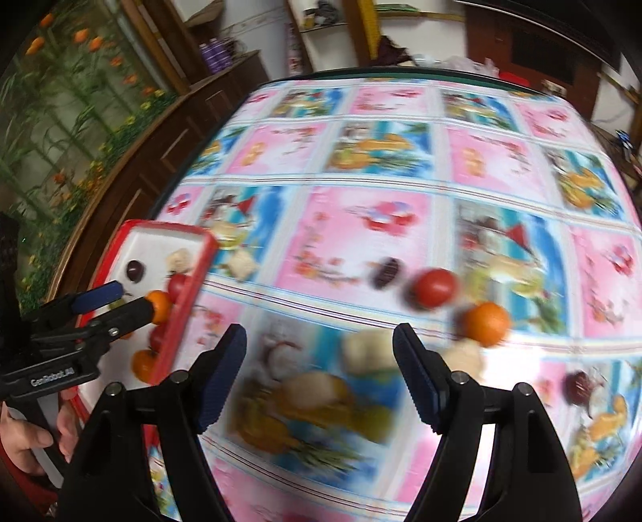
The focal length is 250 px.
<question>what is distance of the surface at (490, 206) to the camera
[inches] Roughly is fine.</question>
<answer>About 8 inches.</answer>
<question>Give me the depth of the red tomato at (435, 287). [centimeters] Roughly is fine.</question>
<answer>About 15 centimeters.</answer>
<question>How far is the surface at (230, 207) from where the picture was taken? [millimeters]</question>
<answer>About 280 millimeters.</answer>
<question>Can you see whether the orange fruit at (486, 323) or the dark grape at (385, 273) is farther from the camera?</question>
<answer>The dark grape.</answer>
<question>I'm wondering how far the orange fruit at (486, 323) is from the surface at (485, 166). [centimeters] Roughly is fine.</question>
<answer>About 19 centimeters.</answer>
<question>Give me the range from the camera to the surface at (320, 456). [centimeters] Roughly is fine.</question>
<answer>About 14 centimeters.</answer>
